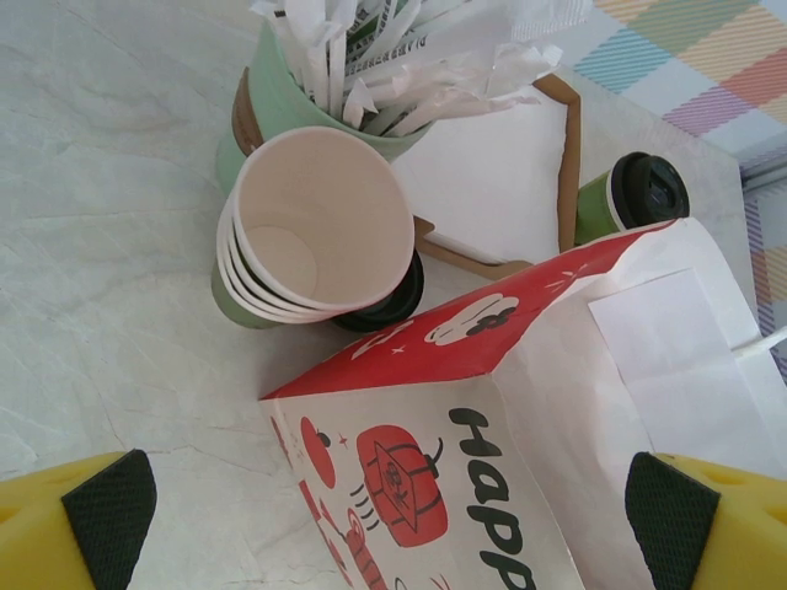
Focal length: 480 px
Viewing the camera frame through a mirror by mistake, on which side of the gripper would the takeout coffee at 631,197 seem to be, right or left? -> left
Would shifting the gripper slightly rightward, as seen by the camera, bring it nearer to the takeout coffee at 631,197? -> yes
